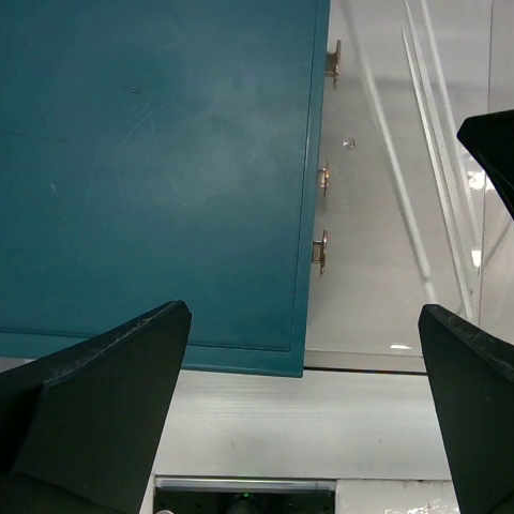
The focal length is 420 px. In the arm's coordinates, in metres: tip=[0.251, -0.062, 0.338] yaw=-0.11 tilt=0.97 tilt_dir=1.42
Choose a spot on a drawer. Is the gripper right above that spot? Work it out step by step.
Drawer: pixel (150, 129)
Where the gripper would land: (302, 306)
Gap right in the picture ≈ -0.092 m
Gap up in the picture ≈ 0.106 m
Picture right, in the arm's axes = (cos(yaw), sin(yaw)) = (cos(-0.11), sin(-0.11)) = (0.994, -0.110)
Picture up, in the arm's axes = (-sin(yaw), cos(yaw)) = (0.110, 0.994)
Move = gap right · picture right + gap up · picture up = -0.092 · (0.994, -0.110) + 0.106 · (0.110, 0.994) = (-0.080, 0.115) m
New position = tip + move = (0.251, -0.062) + (-0.080, 0.115) = (0.171, 0.053) m
Length of the move = √((-0.080)² + 0.115²) = 0.140 m
Lined up (within 0.02 m)? 0.140 ≥ 0.02, so no
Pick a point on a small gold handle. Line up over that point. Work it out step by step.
Small gold handle: pixel (327, 171)
Where the gripper would land: (302, 306)
Gap right in the picture ≈ 0.029 m
Gap up in the picture ≈ 0.148 m
Picture right, in the arm's axes = (cos(yaw), sin(yaw)) = (cos(-0.11), sin(-0.11)) = (0.994, -0.110)
Picture up, in the arm's axes = (-sin(yaw), cos(yaw)) = (0.110, 0.994)
Move = gap right · picture right + gap up · picture up = 0.029 · (0.994, -0.110) + 0.148 · (0.110, 0.994) = (0.045, 0.144) m
New position = tip + move = (0.251, -0.062) + (0.045, 0.144) = (0.296, 0.082) m
Length of the move = √(0.045² + 0.144²) = 0.151 m
Lined up already (within 0.02 m)? 0.151 ≥ 0.02, so no
